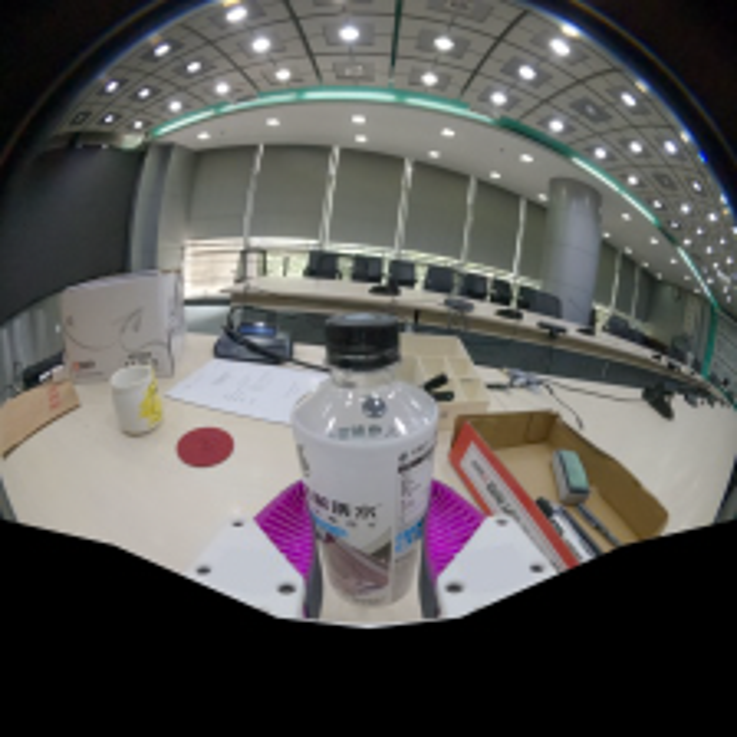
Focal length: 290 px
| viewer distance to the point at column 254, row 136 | 3.21m |
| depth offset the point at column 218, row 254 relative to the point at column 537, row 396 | 3.68m |
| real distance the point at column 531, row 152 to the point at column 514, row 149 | 0.25m |
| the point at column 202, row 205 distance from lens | 3.89m |
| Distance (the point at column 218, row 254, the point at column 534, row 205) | 6.62m |
